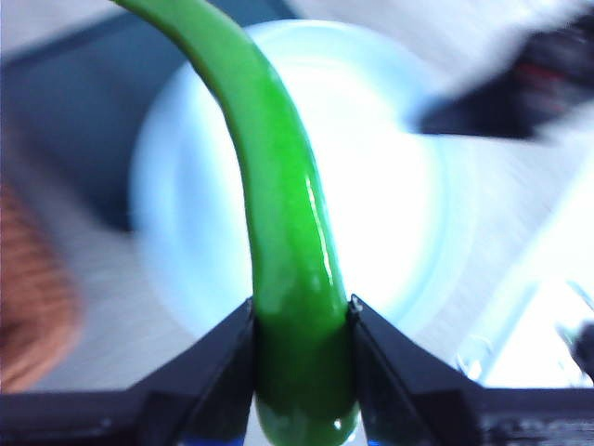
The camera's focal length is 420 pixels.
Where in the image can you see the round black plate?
Not in the image

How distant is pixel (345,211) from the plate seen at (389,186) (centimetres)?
6.1 centimeters

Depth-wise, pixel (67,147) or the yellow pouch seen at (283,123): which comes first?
Not in the image

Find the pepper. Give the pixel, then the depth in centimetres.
(283,233), 11.3 centimeters

